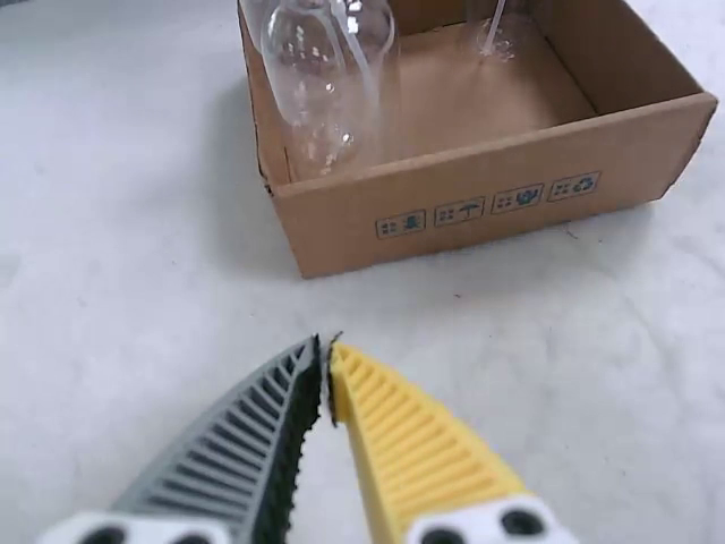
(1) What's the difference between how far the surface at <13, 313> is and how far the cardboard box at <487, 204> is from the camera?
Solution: The surface at <13, 313> sits 1.3 in further back.
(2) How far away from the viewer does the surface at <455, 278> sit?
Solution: It's roughly 8.1 in from the lens.
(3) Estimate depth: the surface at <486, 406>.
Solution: That's 6.8 in.
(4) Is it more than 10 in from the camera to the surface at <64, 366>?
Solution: no
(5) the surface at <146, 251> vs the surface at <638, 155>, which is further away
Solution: I'd go with the surface at <146, 251>.
